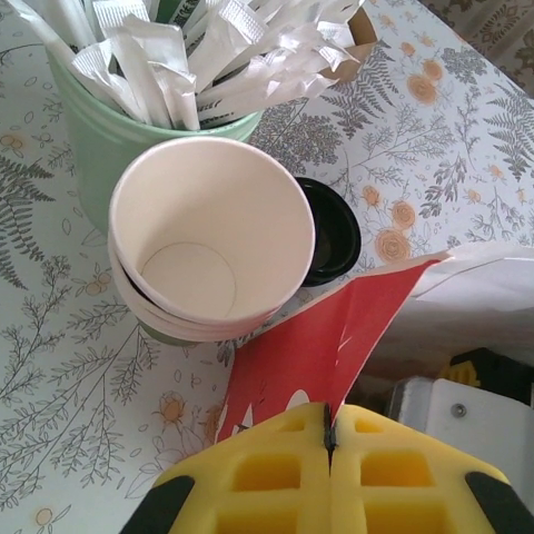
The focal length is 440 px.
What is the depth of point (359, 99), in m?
0.465
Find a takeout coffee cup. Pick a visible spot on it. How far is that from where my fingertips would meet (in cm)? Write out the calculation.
Where the fingertips would meet: at (329, 426), depth ~ 9.4 cm
Takeout coffee cup: at (211, 227), depth ~ 26.9 cm
Forward = object depth - fingertip depth = 26.9 - 9.4 = 17.5 cm
Right of the fingertips ~ -6.9 cm
Down from the fingertips ~ -5.9 cm
Distance = sqrt(forward**2 + right**2 + down**2) = sqrt(17.5**2 + (-6.9)**2 + (-5.9)**2) = 19.7 cm
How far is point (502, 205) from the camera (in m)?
0.504
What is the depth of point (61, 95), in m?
0.201
